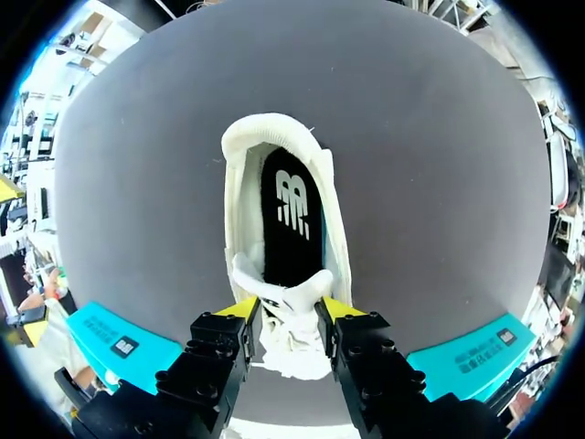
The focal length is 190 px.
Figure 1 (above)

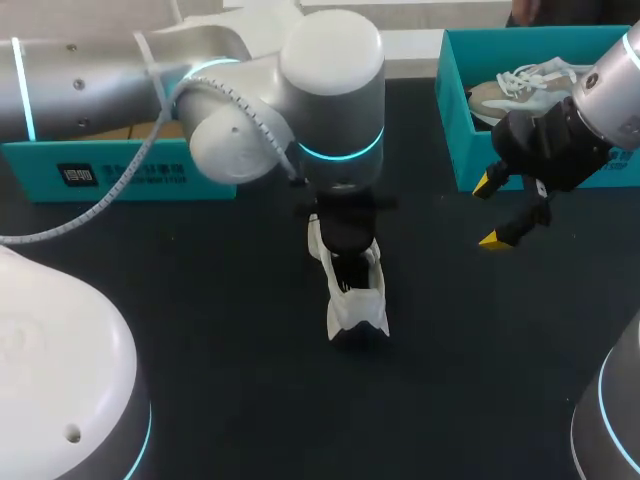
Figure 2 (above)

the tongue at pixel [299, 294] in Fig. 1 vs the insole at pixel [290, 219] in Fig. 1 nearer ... the tongue
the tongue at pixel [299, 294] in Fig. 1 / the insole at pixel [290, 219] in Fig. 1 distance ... 7 cm
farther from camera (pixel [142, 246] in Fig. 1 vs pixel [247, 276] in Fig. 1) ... pixel [142, 246] in Fig. 1
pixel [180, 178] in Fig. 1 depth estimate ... 21 cm
